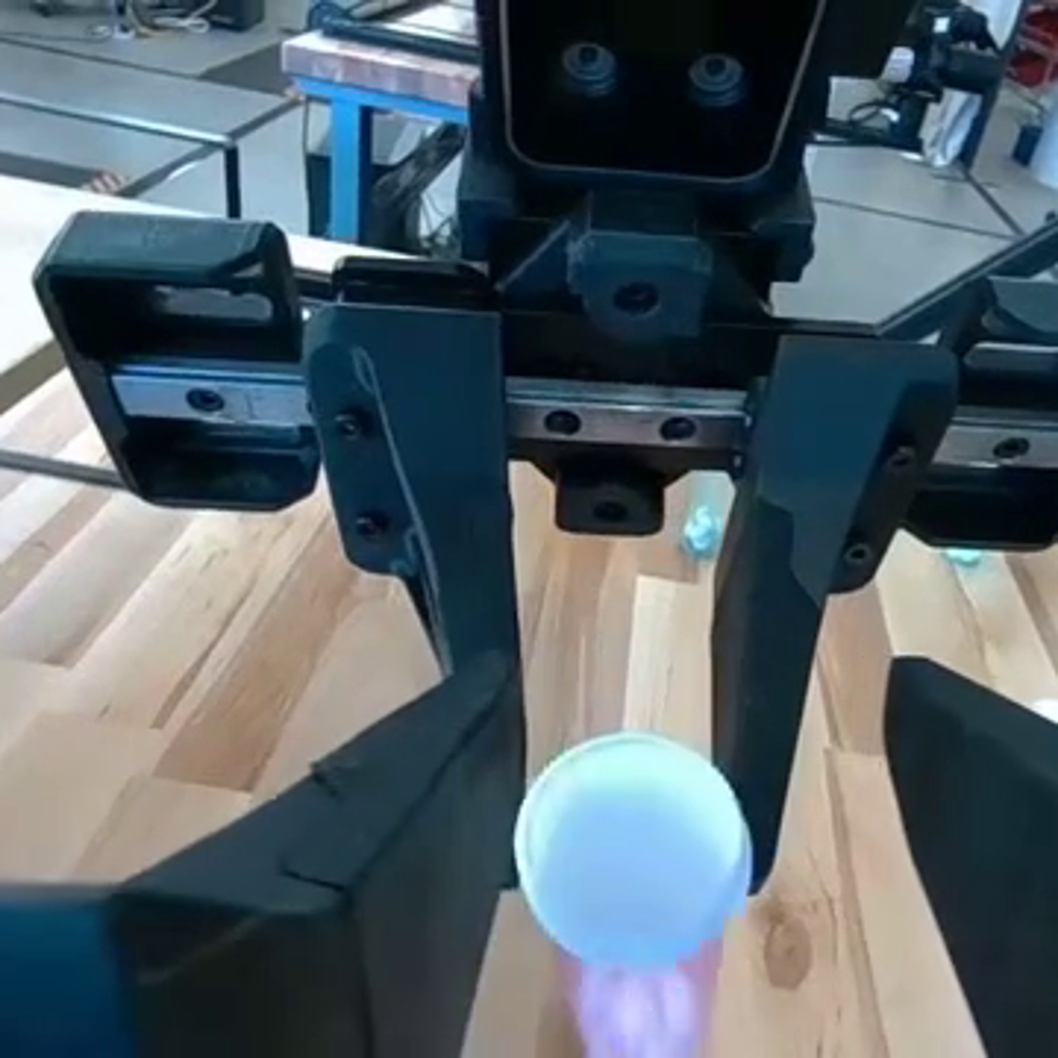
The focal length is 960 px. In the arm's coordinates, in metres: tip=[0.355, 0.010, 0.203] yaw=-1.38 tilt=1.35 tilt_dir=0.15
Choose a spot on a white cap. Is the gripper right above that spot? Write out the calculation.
White cap: at (633, 847)
Going straight down, the gripper lands: below the image
Gap right in the image ≈ -0.009 m
Gap up in the image ≈ -0.017 m (measured parallel to the ground, though from here the point appears above the landing spot)
Image right, in the arm's axes = (cos(yaw), sin(yaw)) = (cos(-1.38), sin(-1.38)) = (0.190, -0.982)
Image up, in the arm's axes = (-sin(yaw), cos(yaw)) = (0.982, 0.190)
Move = gap right × image right + gap up × image up = -0.009 × (0.190, -0.982) + (-0.017) × (0.982, 0.190) = (-0.018, 0.006) m
Target = tip + move = (0.355, 0.010) + (-0.018, 0.006) = (0.337, 0.016) m
Length of the move = √((-0.018)² + 0.006²) = 0.019 m
Lined up (within 0.02 m)? 0.019 < 0.02, so yes
